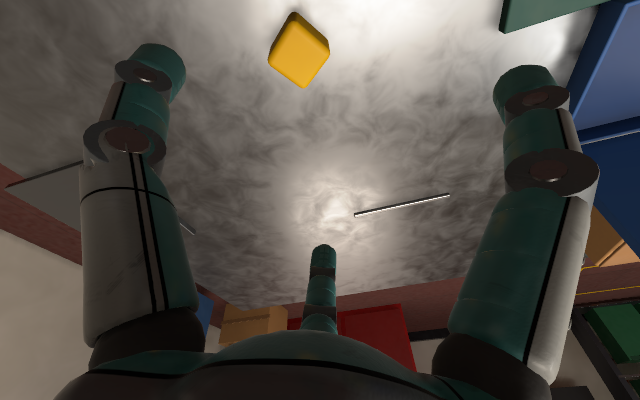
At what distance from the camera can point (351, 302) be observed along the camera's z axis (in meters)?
3.294

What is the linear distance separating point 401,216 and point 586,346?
4.840 metres

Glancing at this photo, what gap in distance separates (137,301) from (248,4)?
370 mm

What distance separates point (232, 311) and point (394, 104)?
326.4cm

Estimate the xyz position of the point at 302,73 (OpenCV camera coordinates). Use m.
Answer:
(-0.022, -0.159, 0.325)

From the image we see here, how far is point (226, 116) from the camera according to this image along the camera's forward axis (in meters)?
0.420

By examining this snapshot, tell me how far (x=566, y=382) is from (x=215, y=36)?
220.95 inches

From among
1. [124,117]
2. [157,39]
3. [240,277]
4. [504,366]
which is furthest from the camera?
[240,277]

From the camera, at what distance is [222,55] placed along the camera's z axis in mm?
352

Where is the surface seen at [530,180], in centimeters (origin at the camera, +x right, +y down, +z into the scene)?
(5.2, -0.5, 6.4)

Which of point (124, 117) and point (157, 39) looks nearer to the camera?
point (124, 117)

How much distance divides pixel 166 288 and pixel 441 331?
5.249m

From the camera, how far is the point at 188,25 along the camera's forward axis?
0.324 meters

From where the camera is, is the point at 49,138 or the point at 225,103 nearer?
the point at 225,103

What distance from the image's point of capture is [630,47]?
358 millimetres

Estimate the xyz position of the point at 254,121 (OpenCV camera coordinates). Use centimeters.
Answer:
(-10.9, -13.0, 42.8)

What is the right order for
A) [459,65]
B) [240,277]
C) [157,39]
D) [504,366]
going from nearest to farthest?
[504,366] → [157,39] → [459,65] → [240,277]

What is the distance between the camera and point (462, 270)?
883 mm

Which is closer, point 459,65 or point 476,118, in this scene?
point 459,65

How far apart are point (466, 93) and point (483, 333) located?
45.3 centimetres

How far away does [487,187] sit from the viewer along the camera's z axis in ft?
1.877

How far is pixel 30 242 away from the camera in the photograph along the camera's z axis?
2038mm

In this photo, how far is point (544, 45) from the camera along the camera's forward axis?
35.8 cm
